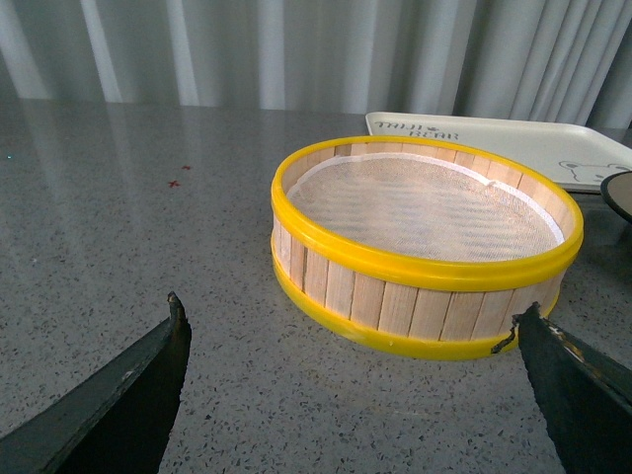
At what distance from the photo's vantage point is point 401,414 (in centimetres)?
20.2

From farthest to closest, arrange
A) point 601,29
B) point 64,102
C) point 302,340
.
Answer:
point 64,102, point 601,29, point 302,340

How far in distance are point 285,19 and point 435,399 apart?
62.8 centimetres

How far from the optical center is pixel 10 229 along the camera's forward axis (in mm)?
340

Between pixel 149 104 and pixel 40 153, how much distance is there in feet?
0.913

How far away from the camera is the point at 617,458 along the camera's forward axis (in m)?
0.071

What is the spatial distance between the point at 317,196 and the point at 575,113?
2.074 feet

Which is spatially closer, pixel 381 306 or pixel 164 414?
pixel 164 414

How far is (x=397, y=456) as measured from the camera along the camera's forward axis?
18.3 cm

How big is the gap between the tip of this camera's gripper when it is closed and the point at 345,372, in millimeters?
132

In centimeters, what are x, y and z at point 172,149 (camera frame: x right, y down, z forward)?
(-19.2, -12.5, 52.5)

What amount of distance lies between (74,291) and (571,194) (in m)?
0.510

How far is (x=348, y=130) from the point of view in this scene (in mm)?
643

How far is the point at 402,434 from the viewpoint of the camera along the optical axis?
7.58 inches

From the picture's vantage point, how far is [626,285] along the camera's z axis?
1.011 ft

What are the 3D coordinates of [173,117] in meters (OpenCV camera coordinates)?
(-0.242, -0.215, 0.667)

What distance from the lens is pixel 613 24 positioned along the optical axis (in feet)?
2.060

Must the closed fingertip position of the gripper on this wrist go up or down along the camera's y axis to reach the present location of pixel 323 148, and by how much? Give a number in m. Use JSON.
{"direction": "up", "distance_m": 0.107}

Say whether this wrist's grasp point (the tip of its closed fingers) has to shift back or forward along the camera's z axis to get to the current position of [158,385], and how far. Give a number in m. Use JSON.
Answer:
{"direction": "back", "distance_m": 0.020}

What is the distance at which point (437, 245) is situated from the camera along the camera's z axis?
0.292m

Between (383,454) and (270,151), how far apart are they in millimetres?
425

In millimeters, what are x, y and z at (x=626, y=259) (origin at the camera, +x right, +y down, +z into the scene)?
(271, 14, 340)

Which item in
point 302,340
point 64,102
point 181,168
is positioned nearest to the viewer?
point 302,340

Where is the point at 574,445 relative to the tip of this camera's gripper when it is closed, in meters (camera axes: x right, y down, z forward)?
(0.045, 0.021, -0.021)

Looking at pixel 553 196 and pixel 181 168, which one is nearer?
pixel 553 196

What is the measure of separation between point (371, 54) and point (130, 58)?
0.419 meters
